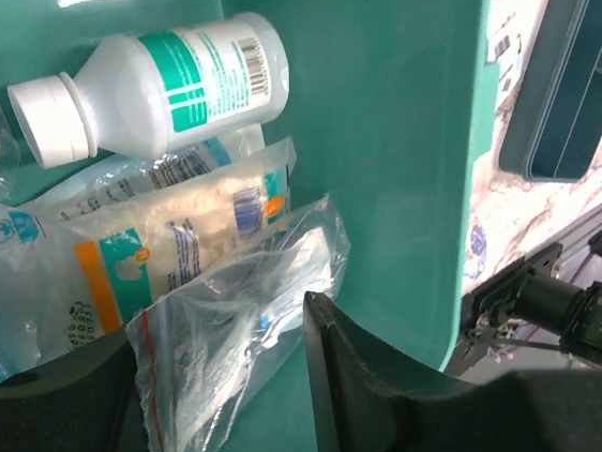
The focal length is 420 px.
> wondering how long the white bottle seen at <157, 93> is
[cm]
Roughly 10.0 cm
